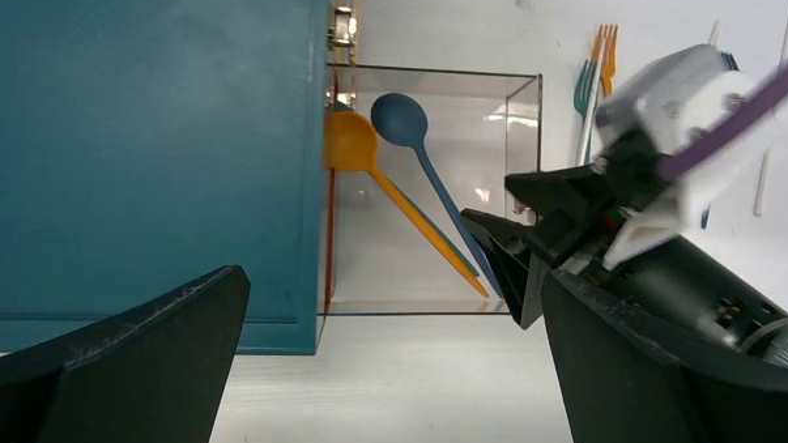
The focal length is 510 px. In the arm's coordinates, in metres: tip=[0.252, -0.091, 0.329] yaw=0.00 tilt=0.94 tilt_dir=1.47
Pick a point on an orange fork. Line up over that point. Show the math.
Orange fork: at (607, 58)
Where the gripper would land: (359, 256)
Error right in the image ≈ 0.234 m
Error up in the image ≈ 0.190 m
Image right, in the arm's axes = (cos(yaw), sin(yaw)) = (cos(0.00), sin(0.00)) = (1.000, 0.000)
Image up, in the arm's axes = (-sin(yaw), cos(yaw)) = (0.000, 1.000)
Move = error right · image right + error up · image up = 0.234 · (1.000, 0.000) + 0.190 · (0.000, 1.000) = (0.234, 0.190) m
Goal = tip + move = (0.252, -0.091) + (0.234, 0.190) = (0.486, 0.099) m
Distance to move = √(0.234² + 0.190²) = 0.301 m
Already lined up (within 0.02 m)? 0.301 ≥ 0.02, so no
